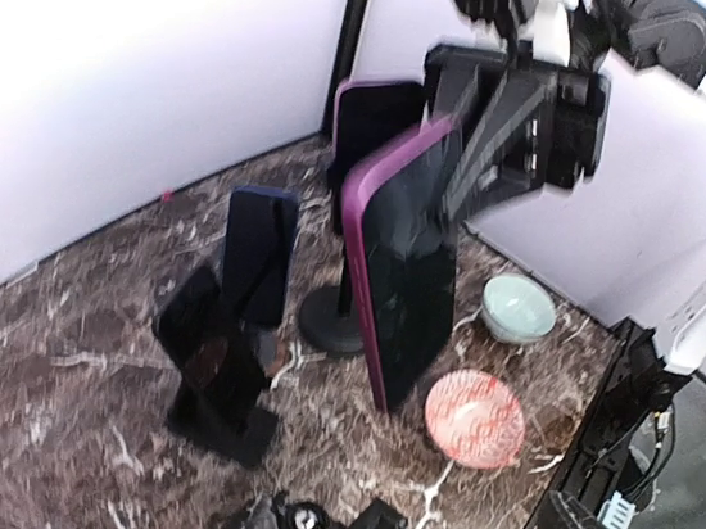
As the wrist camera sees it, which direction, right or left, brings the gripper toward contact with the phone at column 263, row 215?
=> left
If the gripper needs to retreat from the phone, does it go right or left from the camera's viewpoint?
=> right
